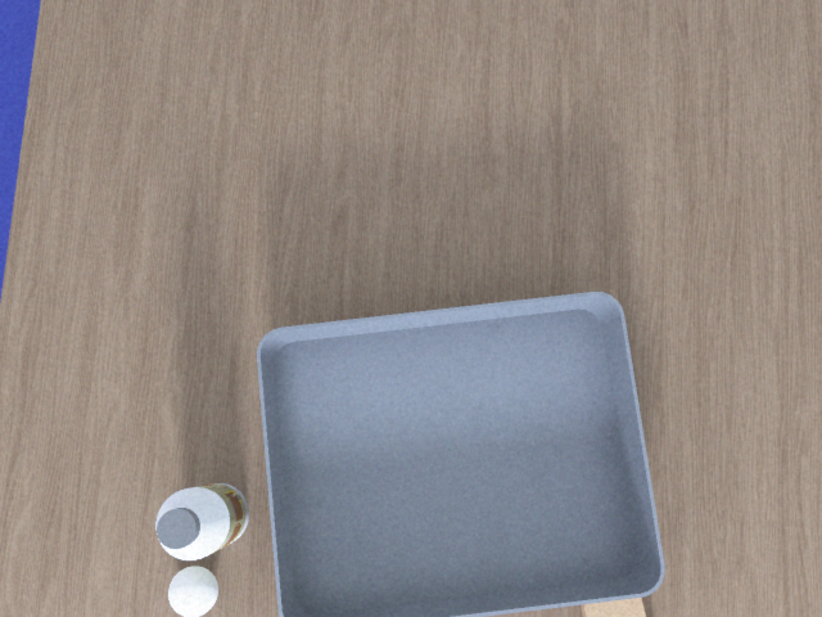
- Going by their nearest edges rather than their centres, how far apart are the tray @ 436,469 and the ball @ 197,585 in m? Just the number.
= 0.06
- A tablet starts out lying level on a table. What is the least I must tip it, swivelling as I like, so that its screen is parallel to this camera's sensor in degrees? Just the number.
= 10
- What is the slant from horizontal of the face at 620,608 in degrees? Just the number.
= 0
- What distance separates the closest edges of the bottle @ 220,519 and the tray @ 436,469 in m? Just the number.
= 0.03
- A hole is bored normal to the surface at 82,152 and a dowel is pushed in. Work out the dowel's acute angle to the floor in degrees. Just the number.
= 90
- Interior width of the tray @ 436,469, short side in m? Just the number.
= 0.25
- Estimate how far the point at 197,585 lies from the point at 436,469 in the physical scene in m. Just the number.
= 0.23
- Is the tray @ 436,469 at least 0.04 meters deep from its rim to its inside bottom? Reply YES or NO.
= YES
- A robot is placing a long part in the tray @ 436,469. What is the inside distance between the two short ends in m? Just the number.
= 0.31
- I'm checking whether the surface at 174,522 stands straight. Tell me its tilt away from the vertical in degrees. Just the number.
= 90
